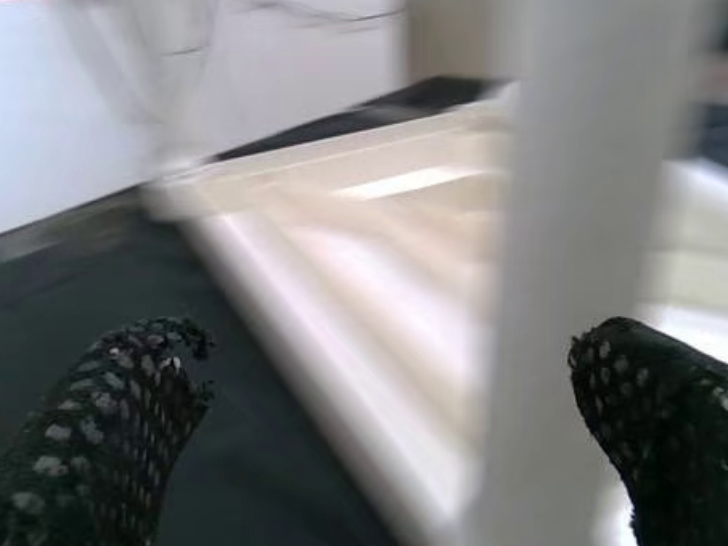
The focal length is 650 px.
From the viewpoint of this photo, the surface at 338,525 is 10.4 inches away.
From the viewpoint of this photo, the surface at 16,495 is 2.3 inches away.
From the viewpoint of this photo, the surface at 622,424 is 3.4 inches away.
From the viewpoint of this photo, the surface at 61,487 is 2.4 inches away.
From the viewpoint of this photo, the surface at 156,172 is 19.9 inches away.
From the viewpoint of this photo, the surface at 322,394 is 11.9 inches away.
